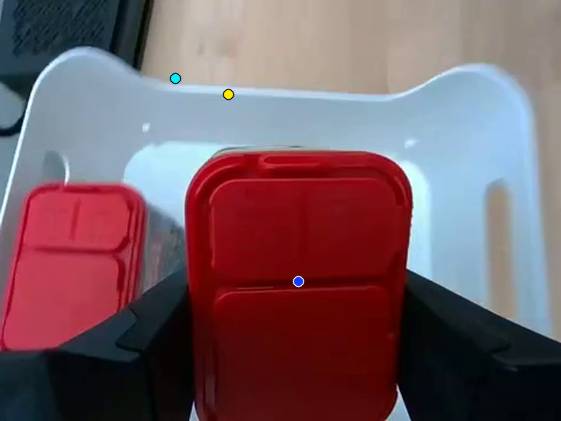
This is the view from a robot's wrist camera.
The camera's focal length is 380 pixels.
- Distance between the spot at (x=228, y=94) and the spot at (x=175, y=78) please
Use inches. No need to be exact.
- 3 inches.
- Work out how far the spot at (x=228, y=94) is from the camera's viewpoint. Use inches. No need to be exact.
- 7 inches.
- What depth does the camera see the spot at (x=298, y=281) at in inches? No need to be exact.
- 3 inches.
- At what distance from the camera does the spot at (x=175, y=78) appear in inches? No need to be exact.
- 9 inches.
